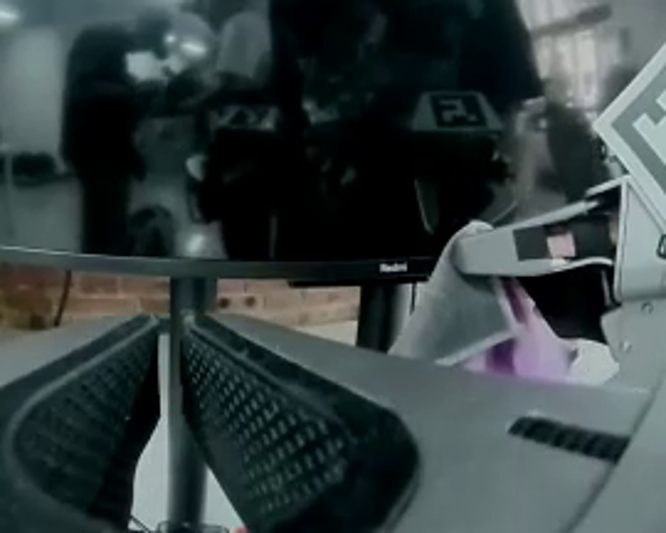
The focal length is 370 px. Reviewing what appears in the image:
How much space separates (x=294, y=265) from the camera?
289 millimetres

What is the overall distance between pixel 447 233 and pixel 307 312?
109.5 centimetres

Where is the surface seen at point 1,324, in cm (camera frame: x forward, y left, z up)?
(91.3, 98.7, -27.4)

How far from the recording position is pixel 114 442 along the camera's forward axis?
0.09m

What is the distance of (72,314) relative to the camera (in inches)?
40.00

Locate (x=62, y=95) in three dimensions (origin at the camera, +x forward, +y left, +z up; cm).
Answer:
(20.5, 19.5, 12.0)

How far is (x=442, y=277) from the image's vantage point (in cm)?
30.4

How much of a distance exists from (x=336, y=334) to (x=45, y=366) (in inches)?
53.74

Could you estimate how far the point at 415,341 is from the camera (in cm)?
30.2

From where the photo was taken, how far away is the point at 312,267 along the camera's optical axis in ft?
0.96

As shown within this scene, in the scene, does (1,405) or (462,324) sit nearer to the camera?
(1,405)

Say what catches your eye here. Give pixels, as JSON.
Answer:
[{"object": "TV screen", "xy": [173, 3]}]

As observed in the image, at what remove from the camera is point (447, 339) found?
11.77 inches

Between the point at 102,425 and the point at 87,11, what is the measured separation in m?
0.28

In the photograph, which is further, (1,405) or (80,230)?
(80,230)

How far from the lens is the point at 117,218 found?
246 millimetres

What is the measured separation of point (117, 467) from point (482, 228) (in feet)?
0.90
